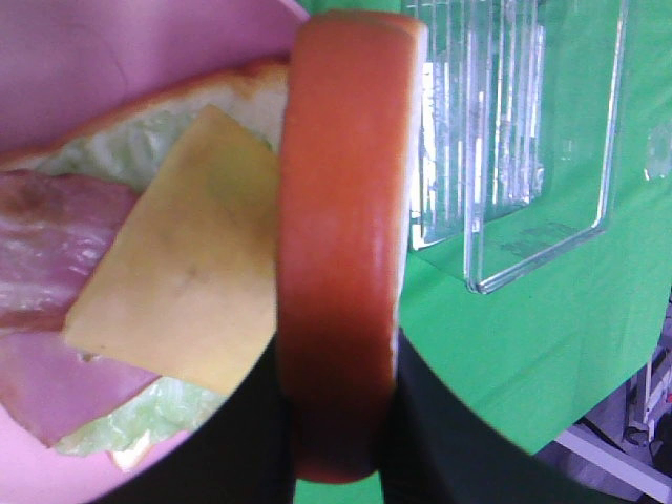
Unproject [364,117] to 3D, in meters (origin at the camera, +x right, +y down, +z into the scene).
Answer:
(0.005, -0.017, 0.076)

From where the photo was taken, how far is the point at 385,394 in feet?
0.281

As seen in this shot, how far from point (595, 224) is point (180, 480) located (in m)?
0.308

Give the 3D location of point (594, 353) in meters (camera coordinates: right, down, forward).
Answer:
(0.239, 0.114, 0.480)

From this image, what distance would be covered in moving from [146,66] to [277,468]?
13.5cm

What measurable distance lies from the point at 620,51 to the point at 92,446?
12.88 inches

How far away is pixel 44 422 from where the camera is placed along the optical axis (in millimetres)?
152

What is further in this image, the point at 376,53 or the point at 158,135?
the point at 158,135

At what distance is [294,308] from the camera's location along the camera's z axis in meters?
0.081

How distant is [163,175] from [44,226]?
34 mm

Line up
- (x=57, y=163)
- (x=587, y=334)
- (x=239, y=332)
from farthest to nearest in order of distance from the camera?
(x=587, y=334), (x=239, y=332), (x=57, y=163)

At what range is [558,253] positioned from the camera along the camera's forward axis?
11.35 inches

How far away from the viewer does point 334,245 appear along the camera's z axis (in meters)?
0.078

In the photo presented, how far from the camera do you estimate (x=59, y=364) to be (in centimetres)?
15.0

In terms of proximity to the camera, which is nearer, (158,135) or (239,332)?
(158,135)

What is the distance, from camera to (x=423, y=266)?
0.966 feet

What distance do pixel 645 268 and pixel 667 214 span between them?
0.057m

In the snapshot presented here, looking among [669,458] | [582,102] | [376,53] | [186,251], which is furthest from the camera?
[669,458]

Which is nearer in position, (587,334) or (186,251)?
(186,251)

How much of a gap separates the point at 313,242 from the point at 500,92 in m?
0.255

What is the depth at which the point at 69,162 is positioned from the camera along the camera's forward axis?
0.143m

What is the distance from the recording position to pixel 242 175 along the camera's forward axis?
16.7cm

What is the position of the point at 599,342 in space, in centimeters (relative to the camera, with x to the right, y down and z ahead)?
(24.4, 10.5, 48.1)
